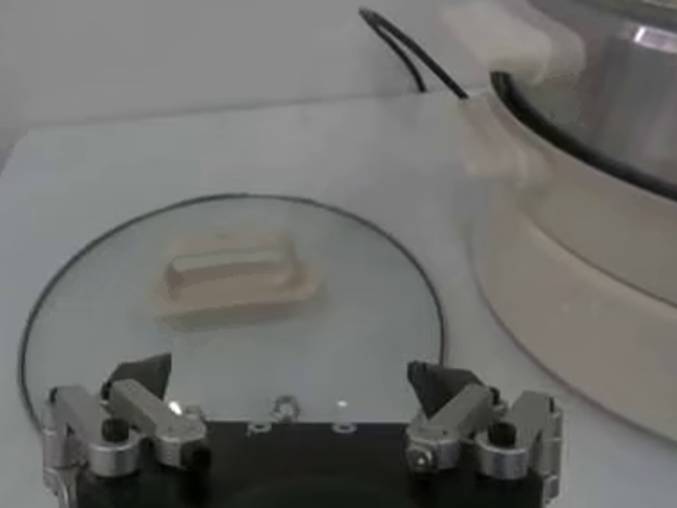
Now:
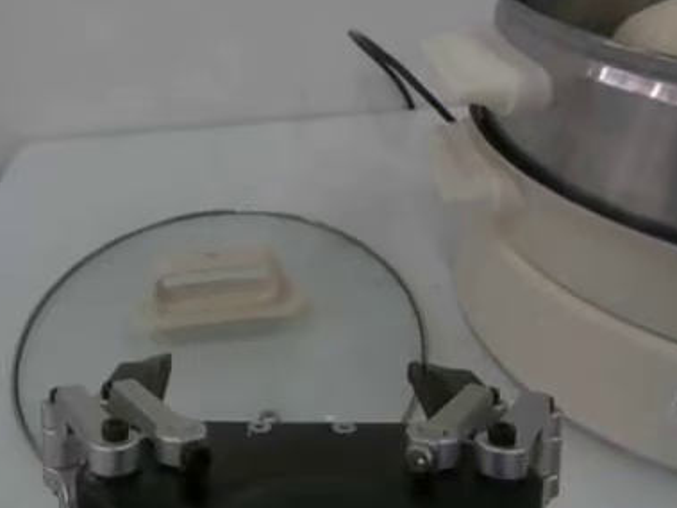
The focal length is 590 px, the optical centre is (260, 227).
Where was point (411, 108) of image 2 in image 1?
[422, 91]
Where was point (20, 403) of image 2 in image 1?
[28, 391]
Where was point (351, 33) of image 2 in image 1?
[361, 11]
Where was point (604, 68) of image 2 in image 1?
[641, 29]
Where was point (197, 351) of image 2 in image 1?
[209, 337]
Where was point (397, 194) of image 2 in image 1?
[410, 177]
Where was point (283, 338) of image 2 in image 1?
[297, 323]
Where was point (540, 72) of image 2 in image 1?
[572, 36]
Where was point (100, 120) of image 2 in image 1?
[106, 105]
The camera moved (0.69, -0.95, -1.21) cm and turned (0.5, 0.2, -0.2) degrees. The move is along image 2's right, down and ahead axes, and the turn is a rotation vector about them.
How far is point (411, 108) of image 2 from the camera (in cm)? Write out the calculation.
Same point in image 1: (422, 91)
Lens distortion: small
With the camera's turn undone = (422, 91) rotated by (-0.5, -0.2, 0.2) degrees = (420, 97)
Parallax in y = 97 − 108 = -11 px
Pixels from centre = 97 − 227 = -130 px
Depth = (focal length × move down − pixels from centre × move ahead) / parallax = (590 × (-0.95) − (-130) × (-1.21)) / (-11) = (-560.5 − 157.3) / (-11) = -717.8 / (-11) = 65.3 cm
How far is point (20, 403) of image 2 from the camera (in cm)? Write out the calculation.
Same point in image 1: (28, 391)
Lens distortion: small
With the camera's turn undone = (28, 391) rotated by (-0.5, -0.2, 0.2) degrees = (24, 396)
Parallax in y = 396 − 403 = -7 px, too small to triangulate
Estimated depth ≈ 36.7 cm
